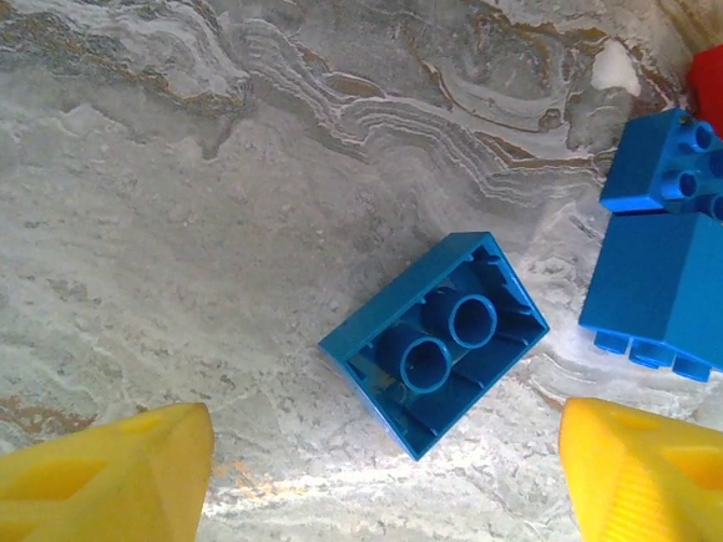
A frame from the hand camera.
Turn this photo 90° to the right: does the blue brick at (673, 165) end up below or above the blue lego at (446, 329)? below
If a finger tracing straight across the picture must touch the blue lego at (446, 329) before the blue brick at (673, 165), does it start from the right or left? left
